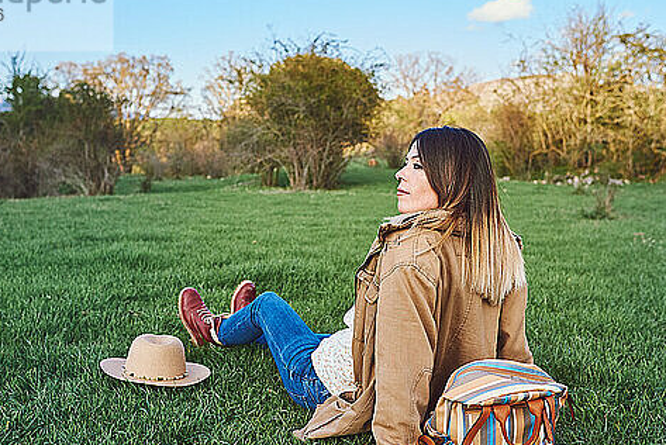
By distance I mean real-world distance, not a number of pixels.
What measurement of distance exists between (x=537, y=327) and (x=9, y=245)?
18.4 ft

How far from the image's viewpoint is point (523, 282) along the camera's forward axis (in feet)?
7.61

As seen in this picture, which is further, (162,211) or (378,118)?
(378,118)

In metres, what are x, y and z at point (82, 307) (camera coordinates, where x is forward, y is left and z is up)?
(4.32, 1.81, -0.61)

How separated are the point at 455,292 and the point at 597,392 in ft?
4.71

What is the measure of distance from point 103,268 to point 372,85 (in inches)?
574

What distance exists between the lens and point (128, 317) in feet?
13.7

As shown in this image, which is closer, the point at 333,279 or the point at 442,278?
the point at 442,278

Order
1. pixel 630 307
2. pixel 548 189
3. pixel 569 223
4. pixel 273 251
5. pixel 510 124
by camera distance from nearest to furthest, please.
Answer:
1. pixel 630 307
2. pixel 273 251
3. pixel 569 223
4. pixel 548 189
5. pixel 510 124

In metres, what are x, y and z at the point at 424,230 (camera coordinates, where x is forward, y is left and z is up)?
(2.10, -0.32, -0.03)

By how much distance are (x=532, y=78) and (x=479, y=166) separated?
23.6 metres

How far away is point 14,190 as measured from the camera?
15.7 meters

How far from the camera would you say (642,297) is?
5.22 m

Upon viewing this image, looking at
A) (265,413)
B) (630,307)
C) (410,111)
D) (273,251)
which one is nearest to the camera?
(265,413)

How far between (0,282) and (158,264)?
1.43 meters

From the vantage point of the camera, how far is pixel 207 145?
25.0 metres

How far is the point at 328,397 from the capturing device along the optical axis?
8.25 feet

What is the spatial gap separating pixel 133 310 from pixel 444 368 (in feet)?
9.11

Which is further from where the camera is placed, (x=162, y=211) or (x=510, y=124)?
(x=510, y=124)

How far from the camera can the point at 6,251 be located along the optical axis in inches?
247

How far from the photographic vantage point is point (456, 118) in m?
28.6

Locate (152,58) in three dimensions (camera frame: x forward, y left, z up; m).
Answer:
(23.85, 7.13, 6.48)

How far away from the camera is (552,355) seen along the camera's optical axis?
3647 mm
